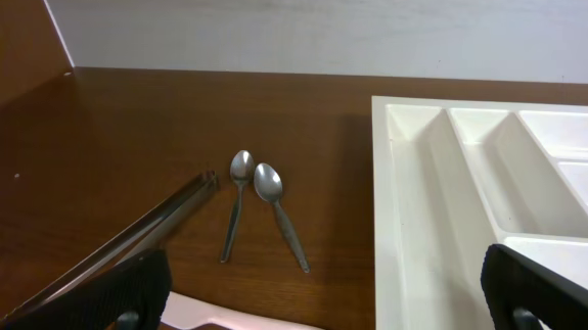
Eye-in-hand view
To back off from the slim metal handle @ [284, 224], should the gripper head left or right in the camera's view?
=> Right.
On which side of the slim metal handle, left or right as the camera sees it, should a brace go so it doesn't tip when the gripper pushes it sideways?
=> Left.
